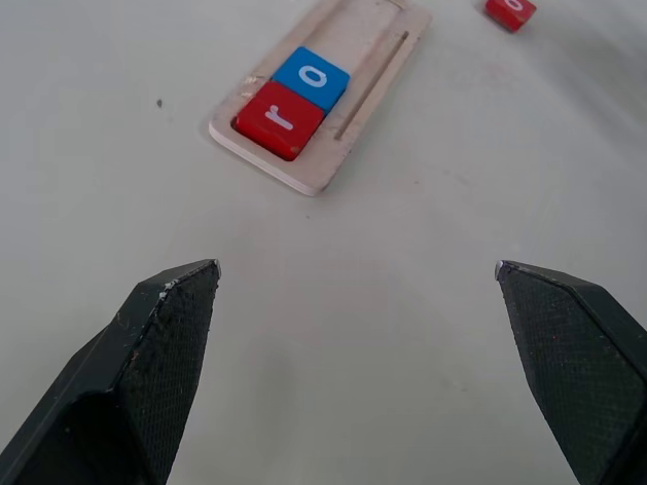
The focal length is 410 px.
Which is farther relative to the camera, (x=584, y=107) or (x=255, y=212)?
(x=584, y=107)

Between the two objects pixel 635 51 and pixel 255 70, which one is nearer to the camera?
pixel 255 70

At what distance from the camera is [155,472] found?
66mm

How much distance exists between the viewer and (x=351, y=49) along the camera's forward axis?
221mm

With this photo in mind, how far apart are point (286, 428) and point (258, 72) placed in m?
0.155

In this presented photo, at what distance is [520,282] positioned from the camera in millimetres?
92

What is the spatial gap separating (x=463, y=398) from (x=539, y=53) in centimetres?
25.4

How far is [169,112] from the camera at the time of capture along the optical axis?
0.168 m

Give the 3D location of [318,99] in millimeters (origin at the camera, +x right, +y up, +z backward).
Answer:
(-2, 69, -194)

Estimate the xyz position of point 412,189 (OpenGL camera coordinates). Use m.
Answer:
(0.042, 0.025, -0.191)

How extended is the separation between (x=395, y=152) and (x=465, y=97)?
0.070 meters

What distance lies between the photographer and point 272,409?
0.394ft

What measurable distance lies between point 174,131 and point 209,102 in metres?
0.022

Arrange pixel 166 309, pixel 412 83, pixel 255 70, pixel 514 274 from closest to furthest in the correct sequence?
pixel 166 309 → pixel 514 274 → pixel 255 70 → pixel 412 83

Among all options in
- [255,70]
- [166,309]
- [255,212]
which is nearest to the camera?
[166,309]

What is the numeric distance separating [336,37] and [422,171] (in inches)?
3.58

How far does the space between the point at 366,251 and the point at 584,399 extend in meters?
0.107

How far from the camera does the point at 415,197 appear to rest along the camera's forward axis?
18.9 cm

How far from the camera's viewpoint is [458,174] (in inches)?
8.00

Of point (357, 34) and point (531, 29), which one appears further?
point (531, 29)

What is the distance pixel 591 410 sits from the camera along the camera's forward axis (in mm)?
67

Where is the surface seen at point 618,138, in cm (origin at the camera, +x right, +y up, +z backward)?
(19.1, 6.8, -26.1)

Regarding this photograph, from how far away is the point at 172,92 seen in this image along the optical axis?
17.2cm
